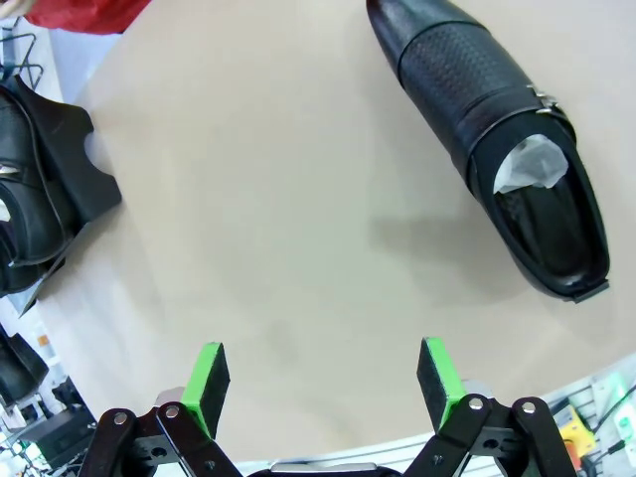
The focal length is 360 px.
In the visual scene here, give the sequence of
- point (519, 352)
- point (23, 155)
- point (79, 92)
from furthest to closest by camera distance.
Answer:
1. point (79, 92)
2. point (23, 155)
3. point (519, 352)

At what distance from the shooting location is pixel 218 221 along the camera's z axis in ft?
1.219

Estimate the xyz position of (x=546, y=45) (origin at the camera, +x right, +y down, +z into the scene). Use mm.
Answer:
(185, -162, 217)

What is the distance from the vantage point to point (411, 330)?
0.318 meters

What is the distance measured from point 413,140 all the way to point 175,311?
344 millimetres

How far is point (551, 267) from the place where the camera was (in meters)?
0.194

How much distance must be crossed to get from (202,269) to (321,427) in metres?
0.230

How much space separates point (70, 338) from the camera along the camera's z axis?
58.0cm

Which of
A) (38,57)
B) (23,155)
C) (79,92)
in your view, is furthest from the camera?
(38,57)

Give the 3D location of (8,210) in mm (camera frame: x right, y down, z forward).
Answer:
(-351, -41, 301)

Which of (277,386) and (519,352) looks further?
(277,386)

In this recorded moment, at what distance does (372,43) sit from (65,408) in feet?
11.656

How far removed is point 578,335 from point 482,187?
0.633 ft

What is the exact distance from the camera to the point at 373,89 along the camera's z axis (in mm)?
282

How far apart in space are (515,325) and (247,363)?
291 millimetres

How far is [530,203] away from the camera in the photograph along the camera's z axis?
0.669 feet

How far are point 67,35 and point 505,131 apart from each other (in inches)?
105.05

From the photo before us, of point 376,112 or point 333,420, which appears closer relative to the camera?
point 376,112

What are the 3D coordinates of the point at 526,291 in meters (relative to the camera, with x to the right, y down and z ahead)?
(0.178, 0.039, 0.271)

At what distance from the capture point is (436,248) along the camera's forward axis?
294 mm

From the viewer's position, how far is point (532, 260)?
0.640 ft

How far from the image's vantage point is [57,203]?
349 mm

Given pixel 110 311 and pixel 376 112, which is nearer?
pixel 376 112
